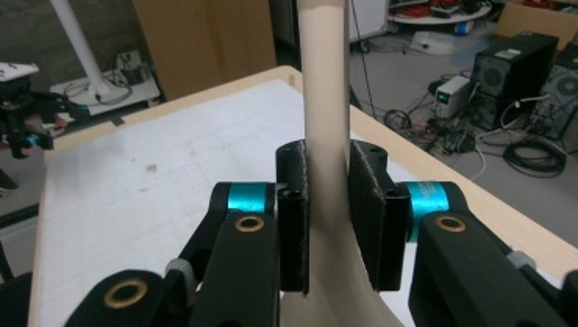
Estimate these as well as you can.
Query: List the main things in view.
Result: Gripper, beige object, table, black equipment, cables
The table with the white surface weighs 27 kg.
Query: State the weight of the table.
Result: 27 kg
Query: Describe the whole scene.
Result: A black gripper with teal bands holds a smooth beige object with a narrow shaft and a flared end above a table with a white surface. Behind the table, the grey floor is cluttered with electronic equipment and tangled cables. Another piece of robotic-looking equipment is visible at the left.
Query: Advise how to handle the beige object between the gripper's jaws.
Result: Keep a steady, even grip on its narrow shaft and move it slowly so it doesn't twist or slip.
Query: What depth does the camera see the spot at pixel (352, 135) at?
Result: 61.1 centimeters
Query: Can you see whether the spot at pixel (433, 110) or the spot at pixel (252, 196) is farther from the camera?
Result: the spot at pixel (433, 110)
